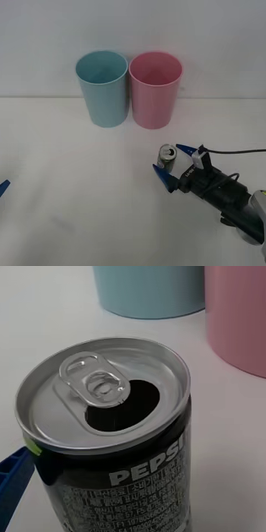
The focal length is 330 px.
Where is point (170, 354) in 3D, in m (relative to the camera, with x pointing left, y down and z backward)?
(-0.013, -0.015, -0.112)

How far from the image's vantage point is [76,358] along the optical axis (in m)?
0.114

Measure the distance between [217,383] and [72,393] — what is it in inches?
6.81

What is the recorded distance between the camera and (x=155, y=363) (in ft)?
0.362

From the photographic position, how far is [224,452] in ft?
0.672

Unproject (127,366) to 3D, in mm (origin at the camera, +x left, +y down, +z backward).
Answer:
(2, -11, -110)

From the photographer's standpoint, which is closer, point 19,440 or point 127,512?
point 127,512

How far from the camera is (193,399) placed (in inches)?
9.62

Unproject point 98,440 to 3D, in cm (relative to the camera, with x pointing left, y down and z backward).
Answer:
(0.9, 1.0, -8.8)

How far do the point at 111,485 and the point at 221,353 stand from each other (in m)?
0.209

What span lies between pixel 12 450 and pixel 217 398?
0.146 m

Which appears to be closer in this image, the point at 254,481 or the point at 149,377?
the point at 149,377

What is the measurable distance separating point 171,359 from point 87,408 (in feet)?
0.109

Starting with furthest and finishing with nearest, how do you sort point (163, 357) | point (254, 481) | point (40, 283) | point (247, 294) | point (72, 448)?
1. point (40, 283)
2. point (247, 294)
3. point (254, 481)
4. point (163, 357)
5. point (72, 448)

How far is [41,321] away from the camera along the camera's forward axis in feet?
1.219

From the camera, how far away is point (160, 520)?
11.0cm

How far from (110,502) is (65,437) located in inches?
0.91

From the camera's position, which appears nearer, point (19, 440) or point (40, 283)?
point (19, 440)

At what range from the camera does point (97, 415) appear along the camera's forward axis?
95 mm

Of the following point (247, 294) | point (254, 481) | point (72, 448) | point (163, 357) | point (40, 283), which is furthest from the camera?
point (40, 283)

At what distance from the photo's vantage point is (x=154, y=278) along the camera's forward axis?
314 millimetres

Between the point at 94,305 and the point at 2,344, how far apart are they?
113mm

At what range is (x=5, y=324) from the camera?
374mm
